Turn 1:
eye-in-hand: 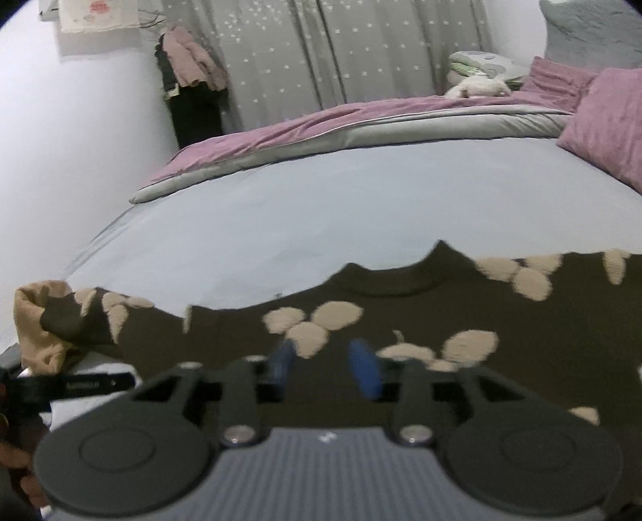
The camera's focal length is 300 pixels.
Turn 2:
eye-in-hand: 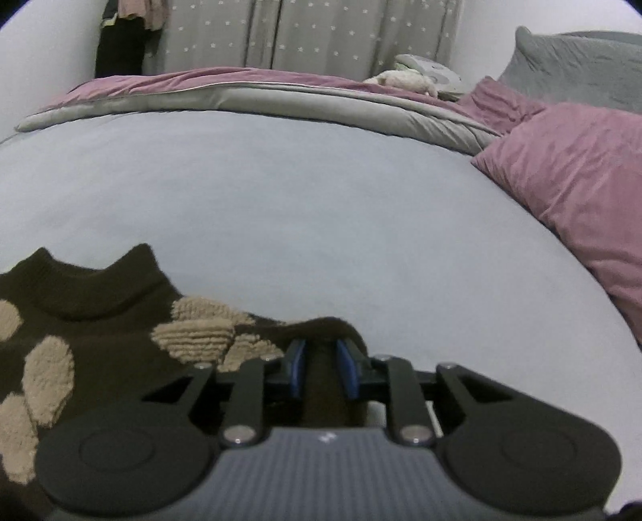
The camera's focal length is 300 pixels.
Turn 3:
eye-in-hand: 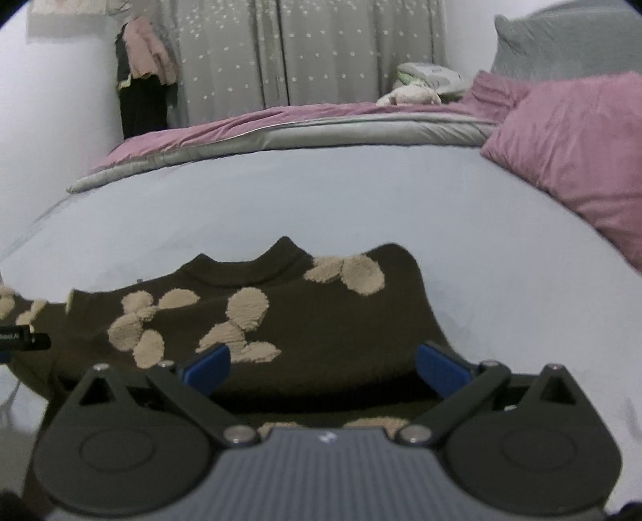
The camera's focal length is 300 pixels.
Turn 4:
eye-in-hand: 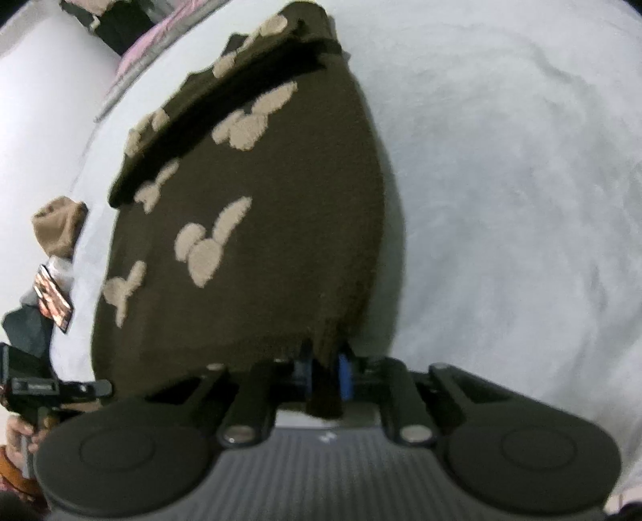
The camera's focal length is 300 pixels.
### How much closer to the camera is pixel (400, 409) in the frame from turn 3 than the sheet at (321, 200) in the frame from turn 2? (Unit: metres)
0.144

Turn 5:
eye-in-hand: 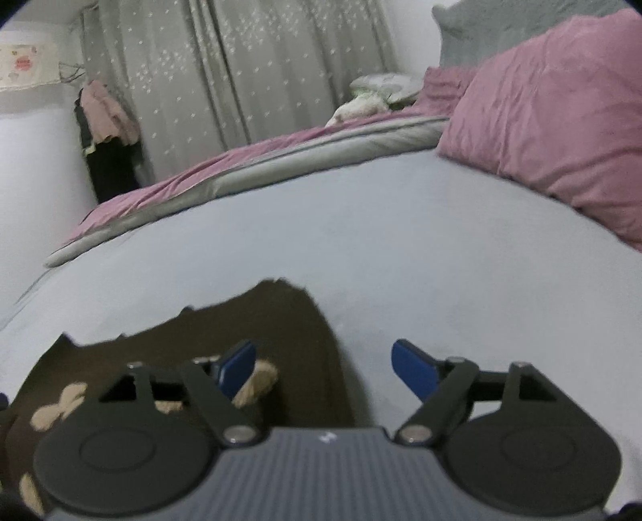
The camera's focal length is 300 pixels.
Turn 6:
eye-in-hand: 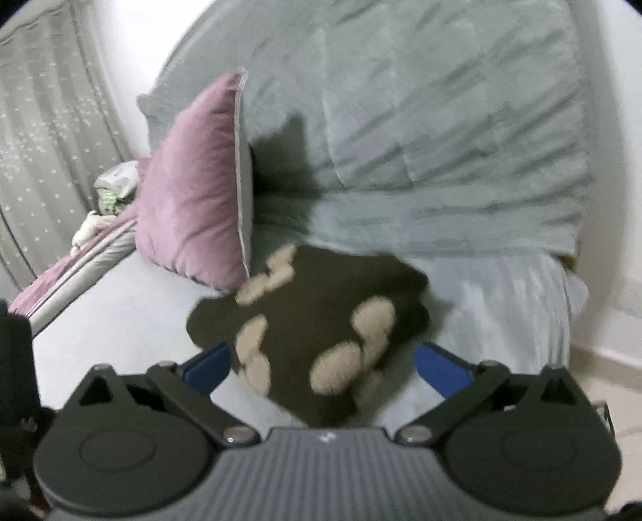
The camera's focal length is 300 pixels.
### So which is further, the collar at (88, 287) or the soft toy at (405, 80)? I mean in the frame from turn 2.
soft toy

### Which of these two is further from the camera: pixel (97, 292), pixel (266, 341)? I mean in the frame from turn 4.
pixel (97, 292)

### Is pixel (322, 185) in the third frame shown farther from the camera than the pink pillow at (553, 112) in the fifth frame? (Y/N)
Y

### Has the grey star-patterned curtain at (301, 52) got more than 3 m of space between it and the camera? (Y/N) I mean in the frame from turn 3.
N

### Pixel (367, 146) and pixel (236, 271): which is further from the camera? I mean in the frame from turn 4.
pixel (236, 271)

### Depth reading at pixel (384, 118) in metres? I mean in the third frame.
0.810

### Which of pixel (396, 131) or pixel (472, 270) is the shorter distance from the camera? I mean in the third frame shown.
pixel (472, 270)

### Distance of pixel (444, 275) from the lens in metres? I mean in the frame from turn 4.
0.145

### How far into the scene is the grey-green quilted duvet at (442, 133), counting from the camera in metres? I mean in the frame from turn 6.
0.352

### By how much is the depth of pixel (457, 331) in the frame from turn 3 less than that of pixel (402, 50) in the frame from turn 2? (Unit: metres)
1.411

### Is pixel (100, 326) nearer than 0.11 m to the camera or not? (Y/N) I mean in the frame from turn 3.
N

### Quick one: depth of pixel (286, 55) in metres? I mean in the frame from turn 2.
1.620

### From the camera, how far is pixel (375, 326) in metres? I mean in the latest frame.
0.287

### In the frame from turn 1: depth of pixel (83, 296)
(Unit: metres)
0.332

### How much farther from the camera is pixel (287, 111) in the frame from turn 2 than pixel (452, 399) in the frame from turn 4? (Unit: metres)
0.581

